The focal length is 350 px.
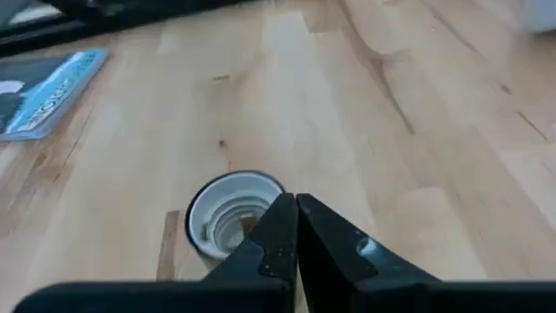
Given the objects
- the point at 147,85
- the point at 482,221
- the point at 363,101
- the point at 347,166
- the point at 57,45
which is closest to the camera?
the point at 482,221

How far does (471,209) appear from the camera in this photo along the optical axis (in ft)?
0.640

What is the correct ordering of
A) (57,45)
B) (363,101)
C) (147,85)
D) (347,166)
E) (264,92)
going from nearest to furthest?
(347,166) → (363,101) → (264,92) → (147,85) → (57,45)

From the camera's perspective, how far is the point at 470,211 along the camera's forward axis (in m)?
0.195

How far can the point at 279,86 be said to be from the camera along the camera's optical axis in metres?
0.305

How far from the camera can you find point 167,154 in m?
0.268

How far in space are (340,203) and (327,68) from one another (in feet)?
0.479

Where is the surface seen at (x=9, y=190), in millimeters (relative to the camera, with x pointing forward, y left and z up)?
(268, 210, -27)

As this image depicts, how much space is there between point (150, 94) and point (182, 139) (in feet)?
0.272

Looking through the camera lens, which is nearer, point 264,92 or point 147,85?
point 264,92

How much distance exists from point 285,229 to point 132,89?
0.309 m

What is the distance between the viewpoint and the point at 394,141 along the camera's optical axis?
0.240 metres

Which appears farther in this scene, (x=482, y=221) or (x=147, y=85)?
(x=147, y=85)

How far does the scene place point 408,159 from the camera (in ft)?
0.743

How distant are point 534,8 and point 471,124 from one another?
0.466 feet

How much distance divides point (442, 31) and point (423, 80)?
0.079 meters

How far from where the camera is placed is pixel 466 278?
0.560 feet

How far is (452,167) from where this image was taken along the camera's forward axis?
217mm

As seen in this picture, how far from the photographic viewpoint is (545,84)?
0.255 m

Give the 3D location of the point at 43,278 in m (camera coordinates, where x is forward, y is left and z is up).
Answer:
(0.207, 0.140, -0.073)

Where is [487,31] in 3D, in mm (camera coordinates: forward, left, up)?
(314, -184, 110)

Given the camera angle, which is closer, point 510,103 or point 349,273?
point 349,273

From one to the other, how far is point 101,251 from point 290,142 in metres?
0.141
